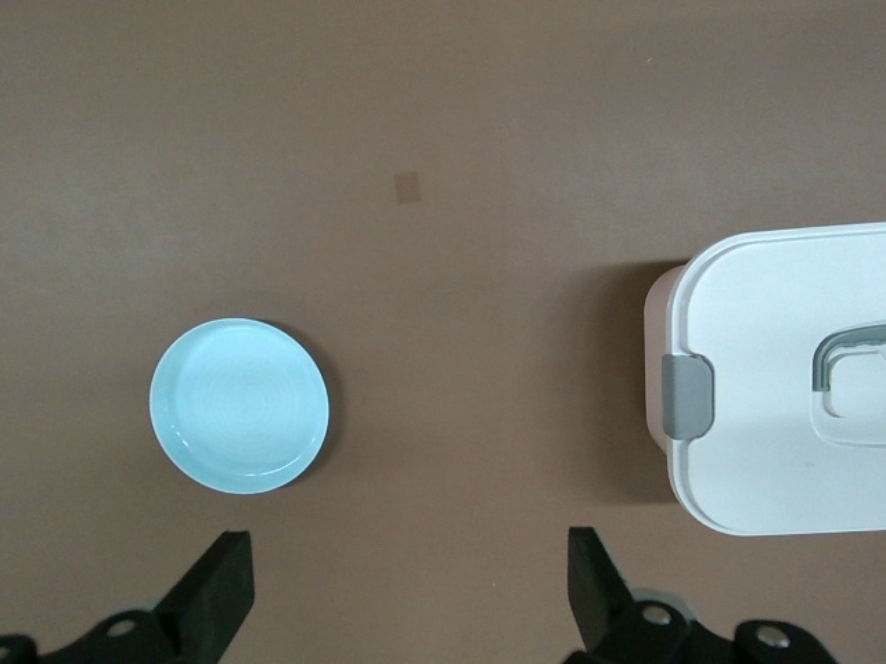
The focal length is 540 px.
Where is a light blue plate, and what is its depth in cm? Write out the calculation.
Position in the image: (238, 393)
Edge pixels: (150, 406), (328, 406)
Span in the image = 328 − 150 = 178 px
Real span ≈ 18.6 cm
Depth = focal length × real span ÷ span in the image = 540 × 18.6 ÷ 178 = 56.4 cm
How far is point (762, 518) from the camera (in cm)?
40.8
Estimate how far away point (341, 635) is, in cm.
60.0
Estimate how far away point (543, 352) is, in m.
0.554
